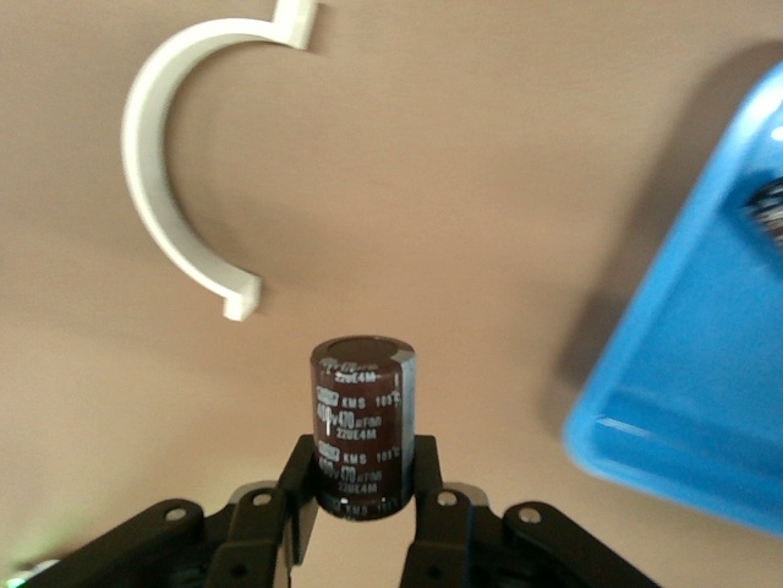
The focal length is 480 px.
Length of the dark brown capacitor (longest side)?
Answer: Measured end to end, the dark brown capacitor is approximately 5.1cm.
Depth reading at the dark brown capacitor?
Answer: The dark brown capacitor appears at a camera distance of 12.2cm.
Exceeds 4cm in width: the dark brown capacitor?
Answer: nope
